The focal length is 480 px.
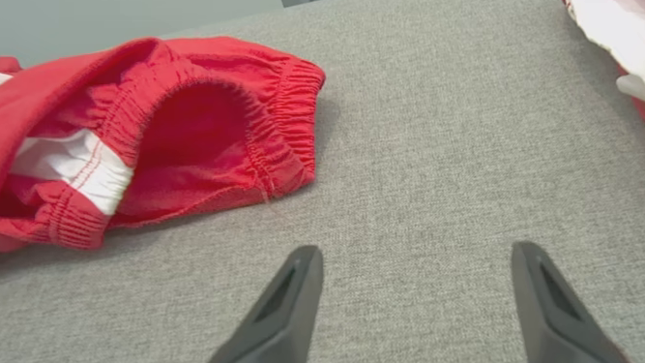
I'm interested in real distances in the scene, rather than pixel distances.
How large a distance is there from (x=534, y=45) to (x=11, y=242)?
0.25 meters

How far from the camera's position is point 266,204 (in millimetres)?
206

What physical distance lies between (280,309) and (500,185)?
0.12m

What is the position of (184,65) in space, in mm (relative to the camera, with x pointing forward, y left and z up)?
(194, 51, 44)

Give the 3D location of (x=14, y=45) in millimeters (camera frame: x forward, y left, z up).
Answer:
(743, 428, 189)

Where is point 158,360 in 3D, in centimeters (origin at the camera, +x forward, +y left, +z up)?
(16.6, 5.5, -6.1)

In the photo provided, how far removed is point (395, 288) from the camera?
159mm

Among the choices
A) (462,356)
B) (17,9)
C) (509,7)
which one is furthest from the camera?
(17,9)

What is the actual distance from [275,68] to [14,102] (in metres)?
0.10

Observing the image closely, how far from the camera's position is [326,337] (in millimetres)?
154

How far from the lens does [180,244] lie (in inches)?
7.95

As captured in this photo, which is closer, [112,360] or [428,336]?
[428,336]

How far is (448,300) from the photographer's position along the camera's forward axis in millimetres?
149

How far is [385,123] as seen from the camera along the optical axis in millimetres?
225

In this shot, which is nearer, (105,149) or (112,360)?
(112,360)

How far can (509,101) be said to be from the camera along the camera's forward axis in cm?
21.3

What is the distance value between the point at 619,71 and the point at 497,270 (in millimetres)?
127

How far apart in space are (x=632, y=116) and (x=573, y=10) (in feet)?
0.19

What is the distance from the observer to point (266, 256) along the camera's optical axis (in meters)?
0.18

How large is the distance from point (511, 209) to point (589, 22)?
0.09 m

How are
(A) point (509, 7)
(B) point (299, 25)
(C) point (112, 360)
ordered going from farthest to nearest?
1. (B) point (299, 25)
2. (A) point (509, 7)
3. (C) point (112, 360)

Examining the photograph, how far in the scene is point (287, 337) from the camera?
80 mm

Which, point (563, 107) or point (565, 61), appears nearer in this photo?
point (563, 107)
